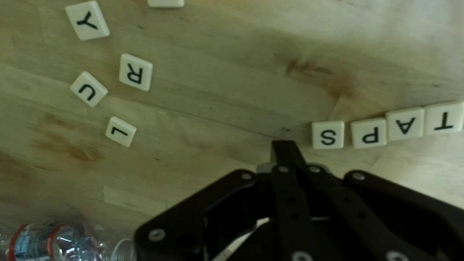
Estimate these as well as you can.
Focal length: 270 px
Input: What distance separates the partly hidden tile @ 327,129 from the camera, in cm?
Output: 16.5 centimeters.
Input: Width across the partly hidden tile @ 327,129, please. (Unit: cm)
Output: 1.9 centimeters.
